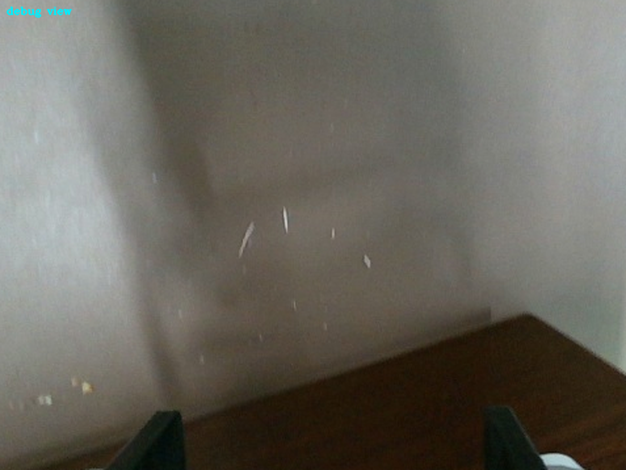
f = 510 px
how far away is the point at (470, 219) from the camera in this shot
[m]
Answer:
~0.280m.
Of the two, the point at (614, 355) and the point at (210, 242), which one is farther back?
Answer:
The point at (614, 355).
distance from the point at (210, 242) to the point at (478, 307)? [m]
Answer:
~0.162m.
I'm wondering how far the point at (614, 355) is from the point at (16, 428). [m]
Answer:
~0.366m.
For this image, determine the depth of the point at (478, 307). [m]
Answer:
~0.298m.
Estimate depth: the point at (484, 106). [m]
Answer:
~0.263m.
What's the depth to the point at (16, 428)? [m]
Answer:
~0.245m.
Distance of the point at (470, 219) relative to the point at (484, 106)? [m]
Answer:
~0.061m.
